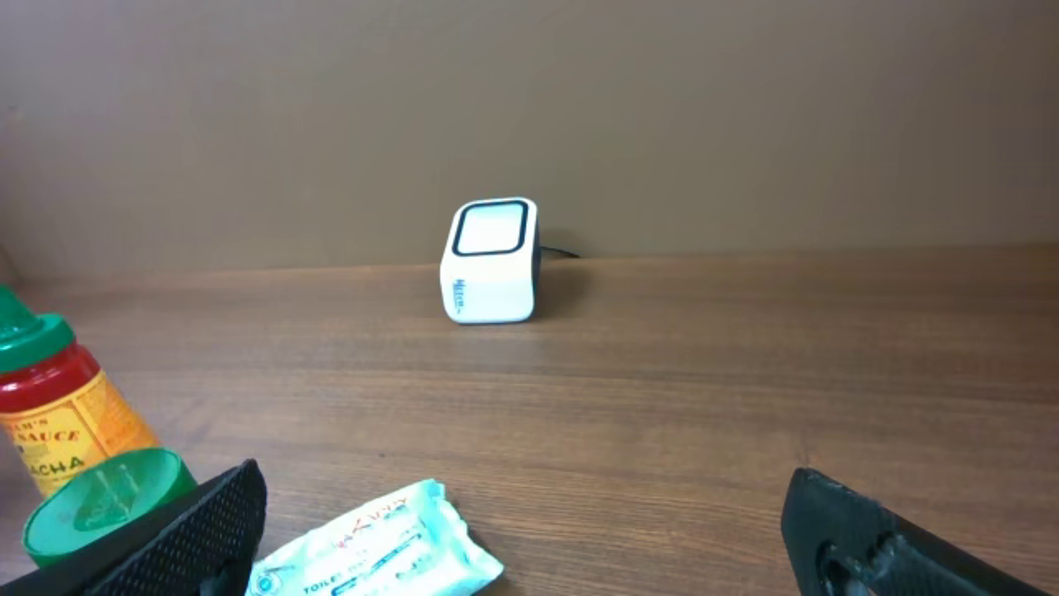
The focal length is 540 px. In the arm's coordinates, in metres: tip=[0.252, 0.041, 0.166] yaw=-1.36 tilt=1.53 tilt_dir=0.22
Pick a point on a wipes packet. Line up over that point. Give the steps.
Wipes packet: at (373, 547)
Going straight down, the gripper lands: below the image
Error right in the image ≈ -0.097 m
Error up in the image ≈ 0.115 m
Image right, in the arm's axes = (cos(yaw), sin(yaw)) = (cos(-1.36), sin(-1.36)) = (0.209, -0.978)
Image up, in the arm's axes = (-sin(yaw), cos(yaw)) = (0.978, 0.209)
Move = error right × image right + error up × image up = -0.097 × (0.209, -0.978) + 0.115 × (0.978, 0.209) = (0.092, 0.119) m
New position = tip + move = (0.252, 0.041) + (0.092, 0.119) = (0.344, 0.160) m
Distance to move = √(0.092² + 0.119²) = 0.150 m
Lined up to begin with (within 0.02 m)? 0.150 ≥ 0.02, so no
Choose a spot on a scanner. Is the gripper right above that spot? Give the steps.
Scanner: at (493, 262)
Going straight down, the gripper lands: below the image
Error right in the image ≈ -0.046 m
Error up in the image ≈ 0.391 m
Image right, in the arm's axes = (cos(yaw), sin(yaw)) = (cos(-1.36), sin(-1.36)) = (0.209, -0.978)
Image up, in the arm's axes = (-sin(yaw), cos(yaw)) = (0.978, 0.209)
Move = error right × image right + error up × image up = -0.046 × (0.209, -0.978) + 0.391 × (0.978, 0.209) = (0.373, 0.127) m
New position = tip + move = (0.252, 0.041) + (0.373, 0.127) = (0.625, 0.168) m
Distance to move = √(0.373² + 0.127²) = 0.394 m
Lined up (within 0.02 m)? 0.394 ≥ 0.02, so no
